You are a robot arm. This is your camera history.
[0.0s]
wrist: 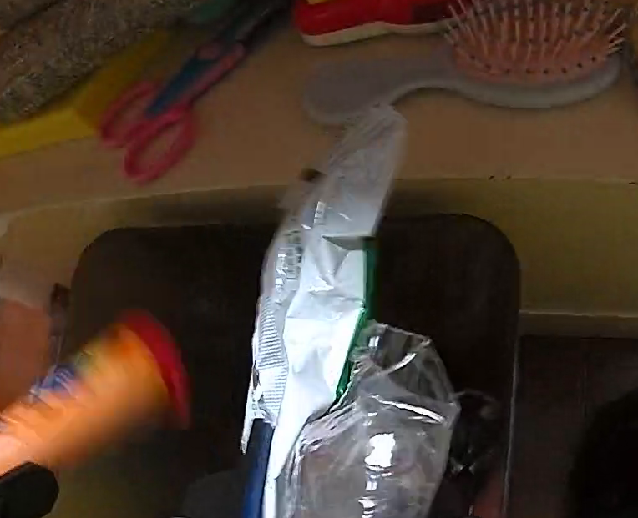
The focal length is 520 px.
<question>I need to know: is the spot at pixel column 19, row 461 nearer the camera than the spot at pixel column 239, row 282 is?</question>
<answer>Yes.</answer>
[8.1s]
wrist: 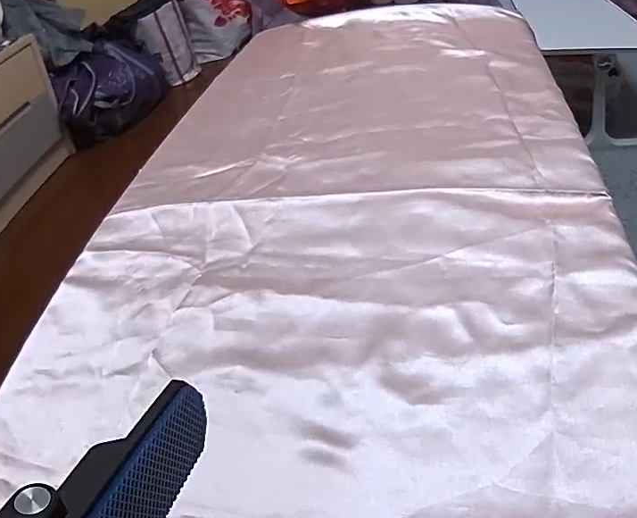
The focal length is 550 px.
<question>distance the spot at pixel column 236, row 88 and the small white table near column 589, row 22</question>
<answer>Approximately 930mm.</answer>
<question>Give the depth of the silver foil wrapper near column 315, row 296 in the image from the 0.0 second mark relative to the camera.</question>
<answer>Approximately 112mm.</answer>
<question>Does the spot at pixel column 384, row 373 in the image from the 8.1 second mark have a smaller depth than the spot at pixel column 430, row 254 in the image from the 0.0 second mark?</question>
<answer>No.</answer>
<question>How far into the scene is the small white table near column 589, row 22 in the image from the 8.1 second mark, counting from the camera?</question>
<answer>Approximately 1168mm.</answer>
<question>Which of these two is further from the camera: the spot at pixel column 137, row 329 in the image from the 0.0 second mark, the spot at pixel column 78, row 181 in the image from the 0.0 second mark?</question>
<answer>The spot at pixel column 78, row 181 in the image from the 0.0 second mark.</answer>
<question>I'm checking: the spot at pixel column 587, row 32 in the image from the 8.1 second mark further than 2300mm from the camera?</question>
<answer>No.</answer>
